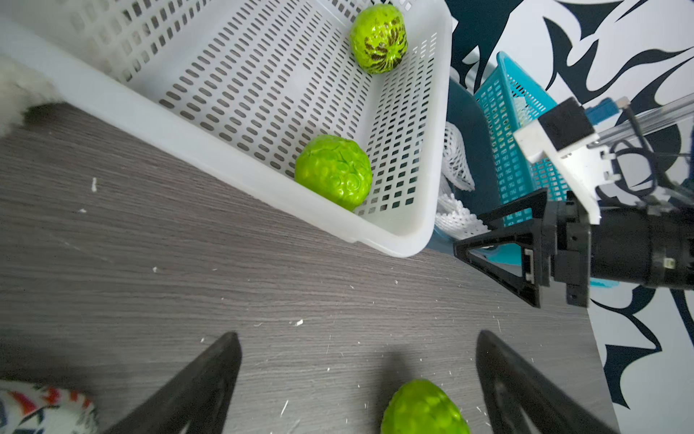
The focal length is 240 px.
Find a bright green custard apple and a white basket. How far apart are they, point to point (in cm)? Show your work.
Bright green custard apple: pixel (377, 33), depth: about 28.9 cm
White basket: pixel (239, 77), depth: about 24.3 cm
Difference in the image plane: about 16.0 cm
Depth difference = 28.9 - 24.3 = 4.6 cm
Distance = sqrt(difference in the image plane^2 + depth difference^2) = sqrt(16.0^2 + 4.6^2) = 16.6 cm
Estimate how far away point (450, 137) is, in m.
0.32
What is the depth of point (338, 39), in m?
0.34
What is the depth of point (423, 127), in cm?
23.7
